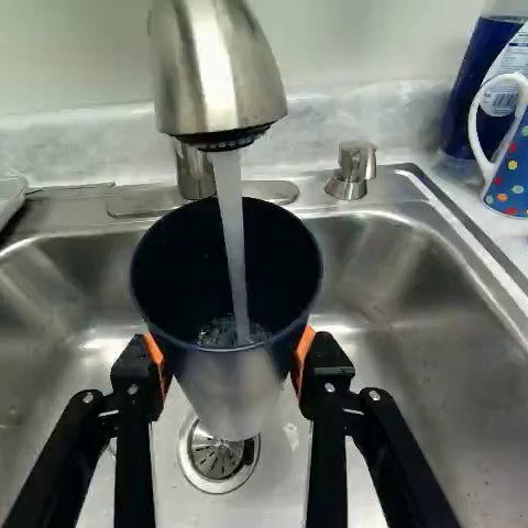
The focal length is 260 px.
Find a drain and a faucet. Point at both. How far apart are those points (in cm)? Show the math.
Drain: pixel (215, 464), depth ≈ 34.7 cm
Faucet: pixel (217, 87), depth ≈ 9.1 cm
Offset across the image ≈ 31.7 cm
Depth offset = 34.7 − 9.1 = 25.6 cm
Straight-line distance = √(offset across the image² + depth offset²) = √(31.7² + 25.6²) = 40.7 cm
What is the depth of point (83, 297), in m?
0.41
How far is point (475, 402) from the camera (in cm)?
24.9
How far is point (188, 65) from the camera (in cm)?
9.2
